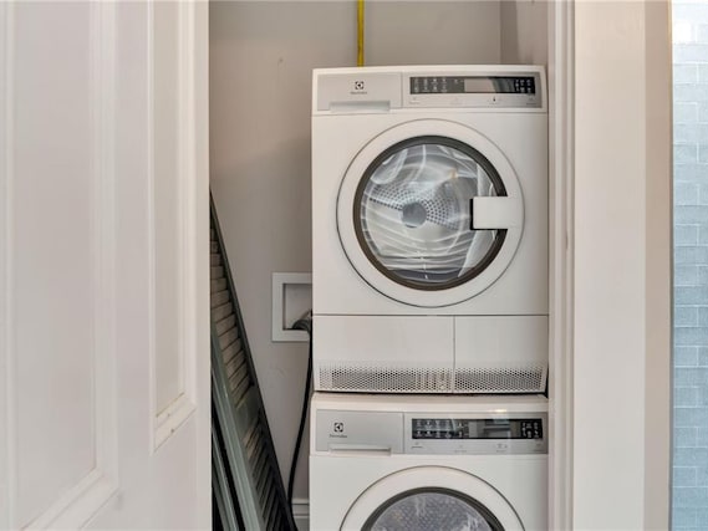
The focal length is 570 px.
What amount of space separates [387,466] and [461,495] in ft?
0.59

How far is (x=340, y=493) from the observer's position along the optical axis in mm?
1325

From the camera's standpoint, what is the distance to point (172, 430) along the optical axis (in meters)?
0.71

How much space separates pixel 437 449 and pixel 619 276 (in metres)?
0.56

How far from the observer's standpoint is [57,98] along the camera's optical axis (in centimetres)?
43

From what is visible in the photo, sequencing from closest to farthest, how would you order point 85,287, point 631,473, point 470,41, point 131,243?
point 85,287 < point 131,243 < point 631,473 < point 470,41

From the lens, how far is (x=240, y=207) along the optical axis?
1896 mm

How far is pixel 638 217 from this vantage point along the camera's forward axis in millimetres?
1257

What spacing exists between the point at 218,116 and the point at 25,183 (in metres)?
1.58

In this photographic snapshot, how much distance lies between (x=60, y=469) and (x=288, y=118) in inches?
62.3

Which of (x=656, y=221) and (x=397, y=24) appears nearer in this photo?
(x=656, y=221)

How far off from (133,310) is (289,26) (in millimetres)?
1555

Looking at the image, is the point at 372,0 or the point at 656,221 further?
the point at 372,0

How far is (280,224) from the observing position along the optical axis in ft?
6.22

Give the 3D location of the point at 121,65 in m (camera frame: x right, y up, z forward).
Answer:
(-0.22, 0.19, 0.55)

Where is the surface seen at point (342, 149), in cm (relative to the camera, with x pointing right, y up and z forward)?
(-3, 28, 139)

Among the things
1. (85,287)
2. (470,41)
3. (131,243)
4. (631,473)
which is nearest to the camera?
(85,287)

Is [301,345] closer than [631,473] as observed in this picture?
No

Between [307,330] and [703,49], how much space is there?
129cm

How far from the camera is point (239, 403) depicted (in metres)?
1.59

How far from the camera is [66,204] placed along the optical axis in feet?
1.48

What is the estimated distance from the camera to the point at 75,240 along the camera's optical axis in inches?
18.3

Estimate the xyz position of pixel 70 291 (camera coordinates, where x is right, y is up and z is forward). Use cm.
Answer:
(-23, -2, 46)
